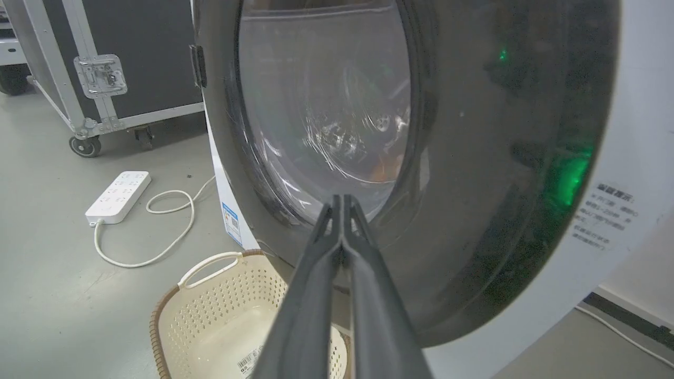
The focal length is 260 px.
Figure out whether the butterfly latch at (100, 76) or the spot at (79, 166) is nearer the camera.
The butterfly latch at (100, 76)

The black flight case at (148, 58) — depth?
89.0 centimetres

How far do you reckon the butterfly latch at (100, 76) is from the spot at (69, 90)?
10.0 centimetres

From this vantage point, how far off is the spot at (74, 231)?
68.9 centimetres

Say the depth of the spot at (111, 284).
57.8 centimetres

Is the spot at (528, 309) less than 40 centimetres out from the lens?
Yes

